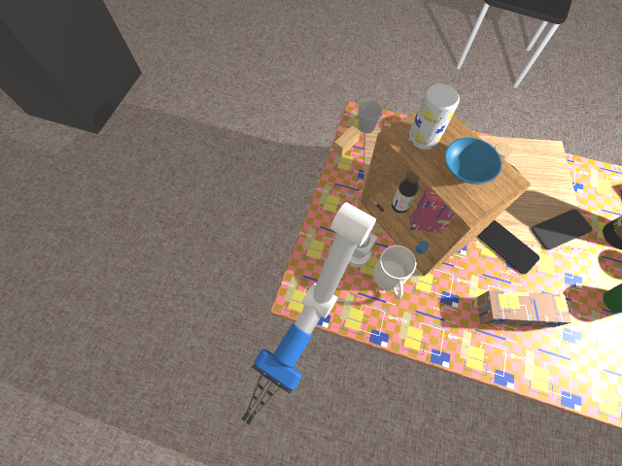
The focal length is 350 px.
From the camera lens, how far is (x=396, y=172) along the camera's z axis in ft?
3.31

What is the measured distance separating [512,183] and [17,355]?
2074 mm

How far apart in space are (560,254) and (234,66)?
2182mm

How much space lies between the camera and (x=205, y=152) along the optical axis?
6.775ft

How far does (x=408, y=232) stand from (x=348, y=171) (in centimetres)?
26.8

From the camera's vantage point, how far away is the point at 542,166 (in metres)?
1.10

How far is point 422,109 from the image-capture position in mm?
667

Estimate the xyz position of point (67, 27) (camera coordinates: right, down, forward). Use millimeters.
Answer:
(-1214, -1025, 1746)

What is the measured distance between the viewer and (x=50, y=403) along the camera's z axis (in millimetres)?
1521

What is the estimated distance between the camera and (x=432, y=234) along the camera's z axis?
99.6 cm

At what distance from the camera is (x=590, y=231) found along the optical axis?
3.273ft

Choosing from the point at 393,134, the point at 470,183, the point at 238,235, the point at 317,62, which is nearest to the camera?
the point at 470,183

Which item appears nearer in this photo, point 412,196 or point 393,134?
point 393,134

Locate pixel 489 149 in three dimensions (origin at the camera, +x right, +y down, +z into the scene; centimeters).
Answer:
(36.6, -17.2, 71.8)

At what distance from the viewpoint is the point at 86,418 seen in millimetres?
1496

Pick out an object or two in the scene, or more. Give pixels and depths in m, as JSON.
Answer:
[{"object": "mug", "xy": [396, 266], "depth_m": 0.962}, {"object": "phone", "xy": [509, 247], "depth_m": 0.978}, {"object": "block", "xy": [346, 141], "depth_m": 1.086}, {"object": "bottle", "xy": [405, 193], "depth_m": 0.927}]

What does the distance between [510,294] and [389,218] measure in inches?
14.25

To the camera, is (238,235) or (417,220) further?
(238,235)
